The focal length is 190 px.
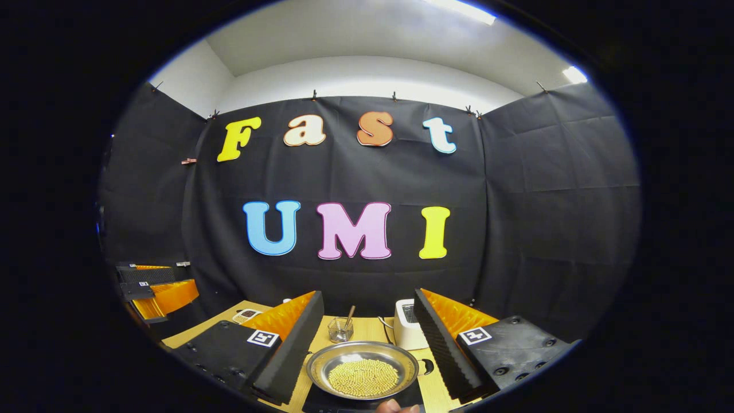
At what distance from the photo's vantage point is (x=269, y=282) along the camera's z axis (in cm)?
88.0

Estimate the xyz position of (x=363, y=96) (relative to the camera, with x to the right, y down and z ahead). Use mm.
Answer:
(-27, -935, 1094)

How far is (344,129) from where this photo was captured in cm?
101.7

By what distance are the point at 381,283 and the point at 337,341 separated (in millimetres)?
454

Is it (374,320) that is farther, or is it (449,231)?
(449,231)

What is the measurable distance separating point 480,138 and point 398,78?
0.997 m

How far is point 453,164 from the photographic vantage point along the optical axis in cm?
101.1

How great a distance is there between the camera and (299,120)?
1.003 m

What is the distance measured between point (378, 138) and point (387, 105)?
35.4 centimetres

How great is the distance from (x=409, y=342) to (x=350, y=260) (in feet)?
1.848

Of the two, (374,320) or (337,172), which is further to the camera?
(337,172)

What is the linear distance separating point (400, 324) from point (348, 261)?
48.4 centimetres

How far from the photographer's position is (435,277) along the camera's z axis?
3.061ft

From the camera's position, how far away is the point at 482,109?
1170 mm

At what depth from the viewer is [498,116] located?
3.041 feet

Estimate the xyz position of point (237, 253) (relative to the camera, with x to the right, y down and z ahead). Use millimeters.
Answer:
(-732, 274, 826)

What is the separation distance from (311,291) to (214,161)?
1.083 metres

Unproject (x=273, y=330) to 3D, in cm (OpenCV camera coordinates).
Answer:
(-5.3, 7.7, 7.3)

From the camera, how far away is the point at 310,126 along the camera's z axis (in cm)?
101.3

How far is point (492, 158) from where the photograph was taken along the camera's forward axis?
99.5 centimetres

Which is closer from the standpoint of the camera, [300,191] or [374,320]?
[374,320]
